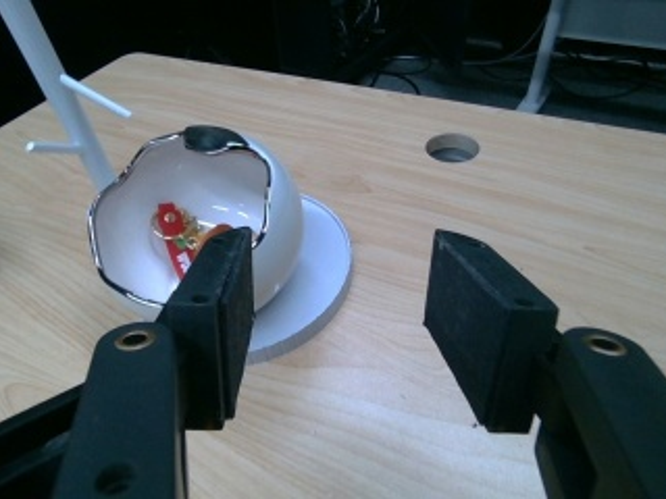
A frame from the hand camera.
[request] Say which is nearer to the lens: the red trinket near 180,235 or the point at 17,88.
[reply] red trinket near 180,235
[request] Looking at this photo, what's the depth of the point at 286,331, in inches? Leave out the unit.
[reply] 11.6
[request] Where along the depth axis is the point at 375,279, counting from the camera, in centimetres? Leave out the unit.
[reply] 33.6
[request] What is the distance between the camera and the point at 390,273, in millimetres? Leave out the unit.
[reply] 339
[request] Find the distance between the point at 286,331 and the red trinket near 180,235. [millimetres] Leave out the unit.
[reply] 109
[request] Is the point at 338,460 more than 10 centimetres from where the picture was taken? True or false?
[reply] True.
